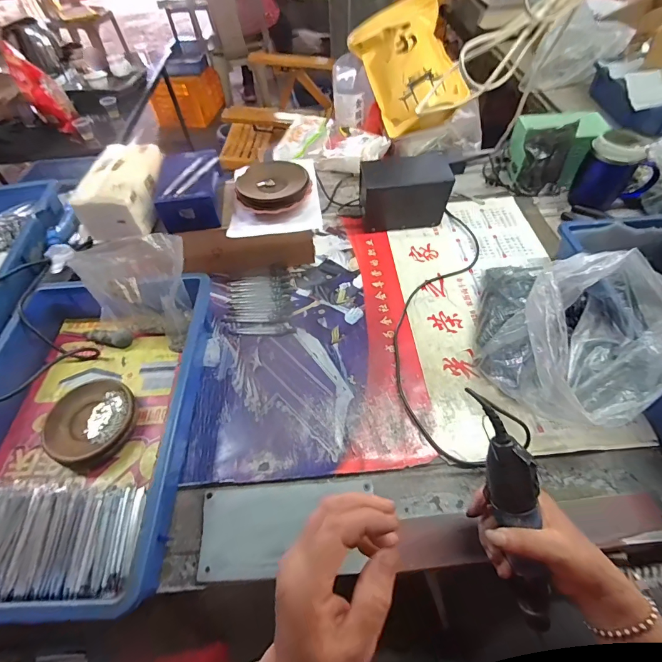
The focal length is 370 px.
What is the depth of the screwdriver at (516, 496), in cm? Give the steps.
Edge pixels: (488, 406), (544, 631)
Actual span parallel to the image plane ≈ 22.1 cm
Apparent span = √((544 - 488)² + (631 - 406)²) = 232 px
Depth = focal length × actual span / apparent span = 370 × 22.1 / 232 = 35.2 cm
